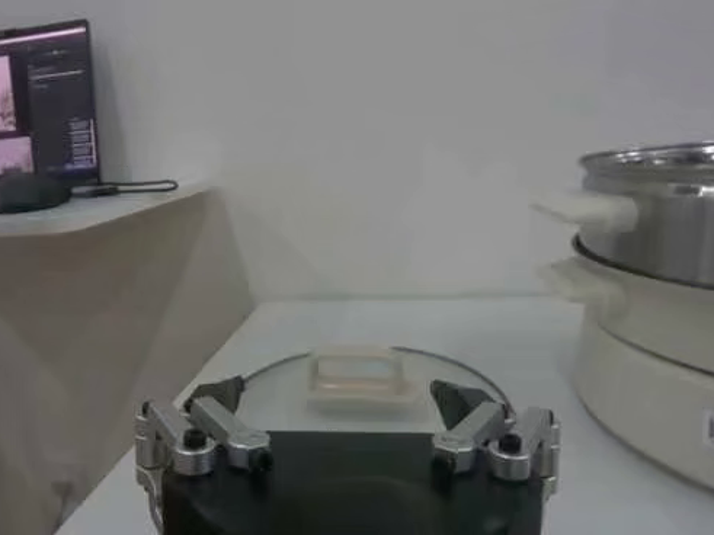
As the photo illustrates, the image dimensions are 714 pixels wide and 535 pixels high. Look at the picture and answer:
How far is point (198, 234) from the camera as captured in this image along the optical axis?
0.79m

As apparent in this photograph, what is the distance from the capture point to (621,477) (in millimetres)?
373

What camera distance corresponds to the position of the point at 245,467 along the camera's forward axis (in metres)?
0.15

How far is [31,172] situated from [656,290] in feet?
2.81

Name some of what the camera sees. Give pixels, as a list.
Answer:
- cover (359, 375)

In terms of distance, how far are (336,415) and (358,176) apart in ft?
1.27

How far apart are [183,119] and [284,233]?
240mm

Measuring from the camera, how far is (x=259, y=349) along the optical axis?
621 millimetres

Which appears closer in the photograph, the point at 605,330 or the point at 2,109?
the point at 605,330

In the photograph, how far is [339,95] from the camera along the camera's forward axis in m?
0.71

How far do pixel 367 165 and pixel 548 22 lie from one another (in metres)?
0.30

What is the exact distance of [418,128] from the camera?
70.9 centimetres

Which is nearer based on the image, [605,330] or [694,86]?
[605,330]

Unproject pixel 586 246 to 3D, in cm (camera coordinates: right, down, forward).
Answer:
(19.3, -1.8, 41.8)

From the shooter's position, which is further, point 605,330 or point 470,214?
point 470,214

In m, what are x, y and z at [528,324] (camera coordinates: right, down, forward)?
(0.223, 0.075, 0.642)

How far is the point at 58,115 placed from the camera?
28.44 inches

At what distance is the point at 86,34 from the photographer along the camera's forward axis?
2.287 feet
